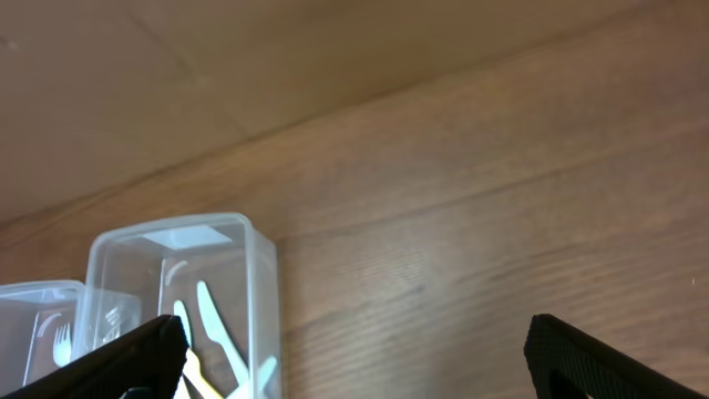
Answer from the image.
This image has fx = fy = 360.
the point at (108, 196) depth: 0.53m.
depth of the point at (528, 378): 0.35m.
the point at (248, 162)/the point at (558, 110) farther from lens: The point at (248, 162).
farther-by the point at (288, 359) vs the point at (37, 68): 0.09m.
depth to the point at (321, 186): 0.46m.
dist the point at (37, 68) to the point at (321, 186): 0.30m.
